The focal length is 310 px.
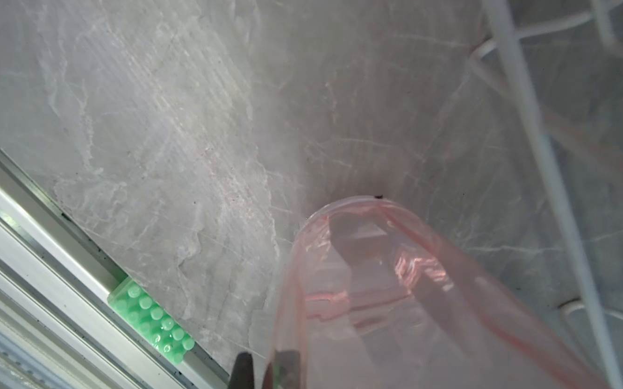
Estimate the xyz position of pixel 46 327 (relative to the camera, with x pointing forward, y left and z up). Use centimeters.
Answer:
(19.2, 17.9, -8.4)

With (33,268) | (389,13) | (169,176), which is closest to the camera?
(389,13)

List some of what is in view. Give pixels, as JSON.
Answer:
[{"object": "pink tumbler", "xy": [418, 330]}]

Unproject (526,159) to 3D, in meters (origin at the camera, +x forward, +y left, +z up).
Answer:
(0.159, -0.098, 0.016)

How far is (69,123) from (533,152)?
0.22 metres

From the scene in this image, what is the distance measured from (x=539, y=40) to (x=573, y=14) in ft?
0.04

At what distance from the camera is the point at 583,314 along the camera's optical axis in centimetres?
20.4

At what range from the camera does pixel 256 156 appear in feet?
0.49

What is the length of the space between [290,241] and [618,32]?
0.518 feet

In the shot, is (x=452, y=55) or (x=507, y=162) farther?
(x=507, y=162)

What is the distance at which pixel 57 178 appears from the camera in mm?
146

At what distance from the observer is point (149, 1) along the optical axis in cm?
11.7

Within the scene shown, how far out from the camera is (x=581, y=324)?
0.21m

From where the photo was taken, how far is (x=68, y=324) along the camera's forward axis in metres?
0.20

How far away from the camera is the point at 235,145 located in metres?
0.14

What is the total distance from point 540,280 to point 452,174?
0.280 feet

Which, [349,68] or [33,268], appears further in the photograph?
[33,268]

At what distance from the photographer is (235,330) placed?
0.20m
